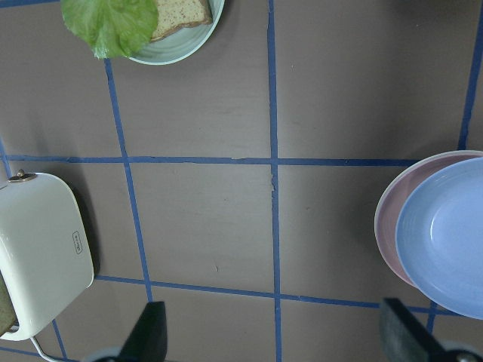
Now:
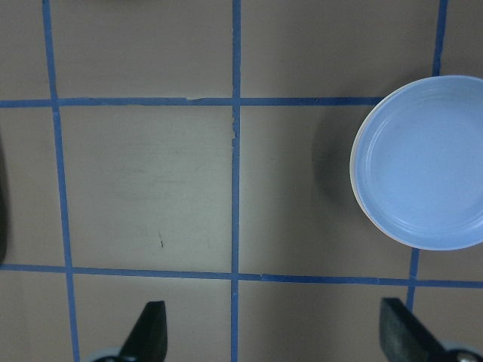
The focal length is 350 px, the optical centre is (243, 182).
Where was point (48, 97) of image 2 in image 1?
[120, 155]
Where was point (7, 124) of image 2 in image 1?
[91, 175]
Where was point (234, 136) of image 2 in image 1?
[273, 189]
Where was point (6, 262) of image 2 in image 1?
[100, 274]
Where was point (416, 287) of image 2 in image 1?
[436, 315]
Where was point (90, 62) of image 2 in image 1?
[150, 128]
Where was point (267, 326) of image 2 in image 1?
[304, 333]
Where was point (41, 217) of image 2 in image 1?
[123, 244]
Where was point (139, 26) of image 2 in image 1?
[189, 99]
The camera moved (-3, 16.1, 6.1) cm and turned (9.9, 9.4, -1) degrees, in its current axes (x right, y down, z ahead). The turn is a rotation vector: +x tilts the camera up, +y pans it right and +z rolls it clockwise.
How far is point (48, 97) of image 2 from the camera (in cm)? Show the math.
Match in image 1: (120, 155)
Lens distortion: small
With the camera's turn undone = (120, 155) rotated by (-9.9, -9.4, 1) degrees = (51, 213)
Parallax in y = 213 - 97 = 116 px
Pixels from centre = 213 - 182 = 31 px
Depth = (focal length · move down - pixels from centre · move ahead) / parallax = (350 · 16.1 - 31 · 6.1) / 116 = (5635 - 189.1) / 116 = 5445.9 / 116 = 46.9 cm
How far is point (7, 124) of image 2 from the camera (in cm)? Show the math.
Match in image 1: (91, 175)
Lens distortion: small
With the camera's turn undone = (91, 175) rotated by (-9.9, -9.4, 1) degrees = (14, 235)
Parallax in y = 235 - 124 = 111 px
Pixels from centre = 235 - 182 = 53 px
Depth = (focal length · move down - pixels from centre · move ahead) / parallax = (350 · 16.1 - 53 · 6.1) / 111 = (5635 - 323.3) / 111 = 5311.7 / 111 = 47.9 cm
